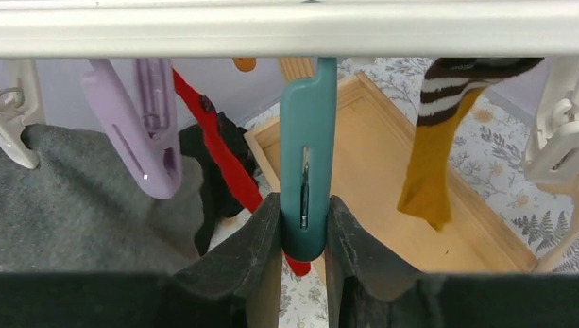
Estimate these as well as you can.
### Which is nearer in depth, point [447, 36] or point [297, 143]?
That would be point [447, 36].

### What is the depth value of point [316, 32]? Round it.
Around 4 inches.

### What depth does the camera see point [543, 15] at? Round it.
I'd say 4 inches.

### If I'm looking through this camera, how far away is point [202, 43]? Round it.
It's roughly 4 inches from the lens.

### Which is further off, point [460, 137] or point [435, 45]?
Point [460, 137] is the farther one.

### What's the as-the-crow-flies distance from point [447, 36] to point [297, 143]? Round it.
That's roughly 2 inches.

